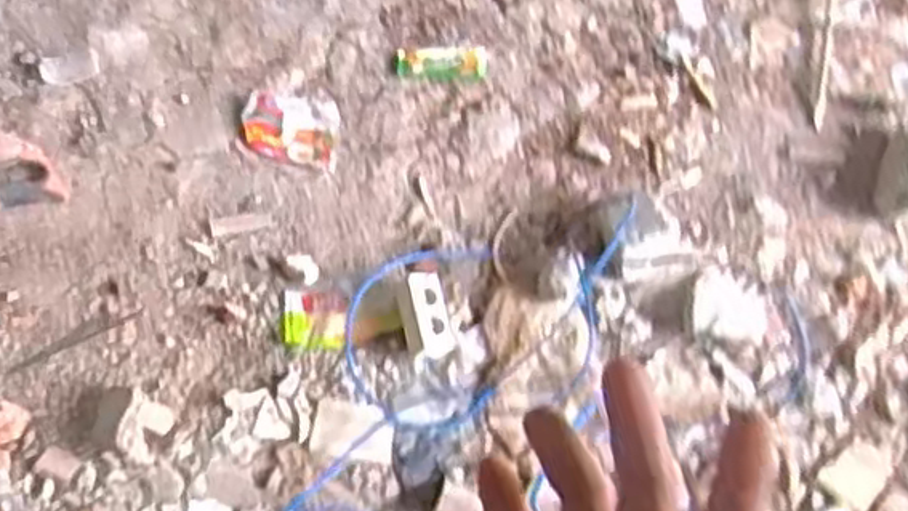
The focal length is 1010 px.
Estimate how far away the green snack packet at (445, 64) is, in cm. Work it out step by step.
Opposite edges: (392, 64), (488, 64)
True size ≈ 16.0 cm
Apparent size = 488 − 392 = 96 px
Distance = focal length × true size ÷ apparent size = 1010 × 16.0 ÷ 96 = 168.3 cm
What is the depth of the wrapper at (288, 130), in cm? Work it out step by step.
Opposite edges: (238, 122), (338, 137)
True size ≈ 16.2 cm
Apparent size = √((338 − 238)² + (137 − 122)²) = 101 px
Distance = focal length × true size ÷ apparent size = 1010 × 16.2 ÷ 101 = 162.0 cm
